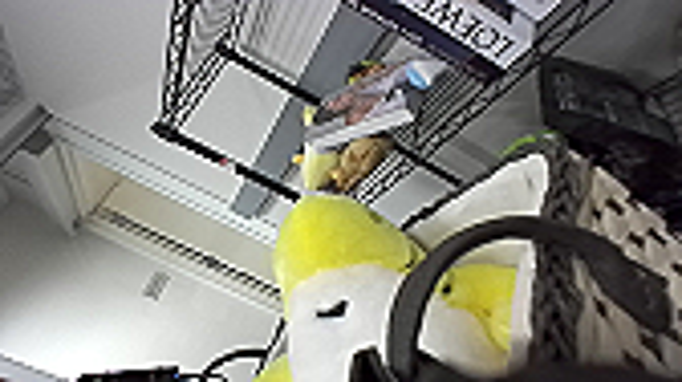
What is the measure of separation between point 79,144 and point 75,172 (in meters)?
0.462

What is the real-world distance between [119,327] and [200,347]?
23.28 inches

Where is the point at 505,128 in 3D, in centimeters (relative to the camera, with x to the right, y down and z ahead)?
(47.6, -18.1, 96.4)

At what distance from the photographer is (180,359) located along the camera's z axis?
260.2cm

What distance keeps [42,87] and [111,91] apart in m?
0.374

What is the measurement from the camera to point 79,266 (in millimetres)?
2594

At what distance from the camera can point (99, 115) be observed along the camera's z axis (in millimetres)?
1491

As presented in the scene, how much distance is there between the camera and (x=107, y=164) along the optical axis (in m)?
1.776

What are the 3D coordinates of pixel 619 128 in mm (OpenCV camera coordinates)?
(494, -114, 603)

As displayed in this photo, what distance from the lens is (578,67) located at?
2.327 feet

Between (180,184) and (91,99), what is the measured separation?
515 millimetres

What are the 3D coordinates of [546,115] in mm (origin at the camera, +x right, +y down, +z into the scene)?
(366, -134, 600)

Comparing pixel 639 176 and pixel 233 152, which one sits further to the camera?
pixel 233 152

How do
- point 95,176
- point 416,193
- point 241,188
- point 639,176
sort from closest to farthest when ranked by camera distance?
point 639,176 → point 416,193 → point 241,188 → point 95,176

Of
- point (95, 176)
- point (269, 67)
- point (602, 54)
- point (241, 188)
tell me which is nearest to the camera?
point (602, 54)

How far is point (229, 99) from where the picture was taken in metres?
1.196

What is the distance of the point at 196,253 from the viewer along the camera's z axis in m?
2.847

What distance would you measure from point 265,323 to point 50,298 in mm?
1532

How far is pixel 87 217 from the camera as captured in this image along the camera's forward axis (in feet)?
8.384

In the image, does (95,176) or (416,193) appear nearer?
(416,193)

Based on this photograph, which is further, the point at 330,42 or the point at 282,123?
the point at 282,123

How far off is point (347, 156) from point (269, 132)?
21.65 inches

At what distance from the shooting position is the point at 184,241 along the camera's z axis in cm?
282.0
